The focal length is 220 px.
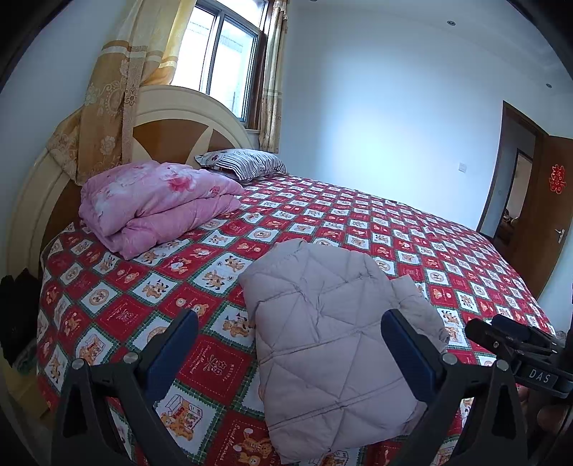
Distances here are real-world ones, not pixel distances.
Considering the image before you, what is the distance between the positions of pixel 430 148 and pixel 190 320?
244.1cm

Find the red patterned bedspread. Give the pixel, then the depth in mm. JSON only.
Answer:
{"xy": [150, 287], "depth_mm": 373}

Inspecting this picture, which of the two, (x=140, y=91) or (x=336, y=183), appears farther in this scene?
(x=336, y=183)

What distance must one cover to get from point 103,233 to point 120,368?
531mm

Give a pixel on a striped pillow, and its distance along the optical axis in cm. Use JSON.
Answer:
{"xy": [244, 163], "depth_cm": 112.3}

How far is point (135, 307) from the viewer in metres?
0.317

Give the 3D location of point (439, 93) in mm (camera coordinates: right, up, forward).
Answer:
(1534, 1568, 1438)

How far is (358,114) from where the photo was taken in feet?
6.122

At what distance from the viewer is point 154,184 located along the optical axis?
0.509m

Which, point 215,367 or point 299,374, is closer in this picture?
point 299,374

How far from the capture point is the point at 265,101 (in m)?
1.594

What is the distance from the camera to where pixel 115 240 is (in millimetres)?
430

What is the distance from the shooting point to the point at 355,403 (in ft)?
0.562

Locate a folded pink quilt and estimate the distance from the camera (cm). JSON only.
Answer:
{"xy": [158, 204], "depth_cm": 50.8}

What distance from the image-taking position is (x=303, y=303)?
0.278m

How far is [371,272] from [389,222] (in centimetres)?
70.3

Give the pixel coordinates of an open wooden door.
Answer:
[537,208]

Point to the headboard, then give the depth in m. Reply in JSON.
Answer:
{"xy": [172, 125], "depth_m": 0.883}

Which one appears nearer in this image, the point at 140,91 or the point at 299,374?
the point at 299,374

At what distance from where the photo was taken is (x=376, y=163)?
2016 mm

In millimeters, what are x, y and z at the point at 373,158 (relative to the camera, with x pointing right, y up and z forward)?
(860, 904, 2007)

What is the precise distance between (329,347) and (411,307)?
155 millimetres
